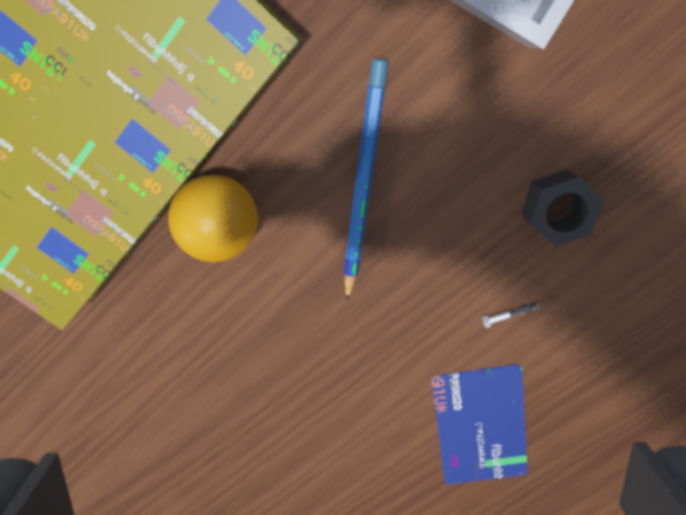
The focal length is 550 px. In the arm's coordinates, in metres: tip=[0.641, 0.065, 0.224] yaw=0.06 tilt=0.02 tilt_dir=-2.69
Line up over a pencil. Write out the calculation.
Pencil: at (365, 170)
Where the gripper would land: (346, 183)
Error right in the image ≈ 0.010 m
Error up in the image ≈ 0.008 m
Image right, in the arm's axes = (cos(yaw), sin(yaw)) = (cos(0.06), sin(0.06)) = (0.998, 0.060)
Image up, in the arm's axes = (-sin(yaw), cos(yaw)) = (-0.060, 0.998)
Move = error right × image right + error up × image up = 0.010 × (0.998, 0.060) + 0.008 × (-0.060, 0.998) = (0.010, 0.009) m
Target = tip + move = (0.641, 0.065) + (0.010, 0.009) = (0.651, 0.074) m
Length of the move = √(0.010² + 0.009²) = 0.013 m
Lined up before moving (within 0.02 m)? 0.013 < 0.02, so yes
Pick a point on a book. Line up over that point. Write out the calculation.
Book: at (113, 126)
Where the gripper would land: (346, 183)
Error right in the image ≈ -0.102 m
Error up in the image ≈ 0.036 m
Image right, in the arm's axes = (cos(yaw), sin(yaw)) = (cos(0.06), sin(0.06)) = (0.998, 0.060)
Image up, in the arm's axes = (-sin(yaw), cos(yaw)) = (-0.060, 0.998)
Move = error right × image right + error up × image up = -0.102 × (0.998, 0.060) + 0.036 × (-0.060, 0.998) = (-0.104, 0.030) m
Target = tip + move = (0.641, 0.065) + (-0.104, 0.030) = (0.537, 0.095) m
Length of the move = √((-0.104)² + 0.030²) = 0.108 m
Lined up before moving (within 0.02 m)? 0.108 ≥ 0.02, so no
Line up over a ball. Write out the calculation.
Ball: at (213, 217)
Where the gripper would land: (346, 183)
Error right in the image ≈ -0.060 m
Error up in the image ≈ -0.004 m
Image right, in the arm's axes = (cos(yaw), sin(yaw)) = (cos(0.06), sin(0.06)) = (0.998, 0.060)
Image up, in the arm's axes = (-sin(yaw), cos(yaw)) = (-0.060, 0.998)
Move = error right × image right + error up × image up = -0.060 × (0.998, 0.060) + (-0.004) × (-0.060, 0.998) = (-0.060, -0.008) m
Target = tip + move = (0.641, 0.065) + (-0.060, -0.008) = (0.581, 0.057) m
Length of the move = √((-0.060)² + (-0.008)²) = 0.061 m
Lined up before moving (within 0.02 m)? 0.061 ≥ 0.02, so no
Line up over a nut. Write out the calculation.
Nut: at (574, 220)
Where the gripper would land: (346, 183)
Error right in the image ≈ 0.117 m
Error up in the image ≈ -0.020 m
Image right, in the arm's axes = (cos(yaw), sin(yaw)) = (cos(0.06), sin(0.06)) = (0.998, 0.060)
Image up, in the arm's axes = (-sin(yaw), cos(yaw)) = (-0.060, 0.998)
Move = error right × image right + error up × image up = 0.117 × (0.998, 0.060) + (-0.020) × (-0.060, 0.998) = (0.118, -0.013) m
Target = tip + move = (0.641, 0.065) + (0.118, -0.013) = (0.759, 0.052) m
Length of the move = √(0.118² + (-0.013)²) = 0.119 m
Lined up before moving (within 0.02 m)? 0.119 ≥ 0.02, so no
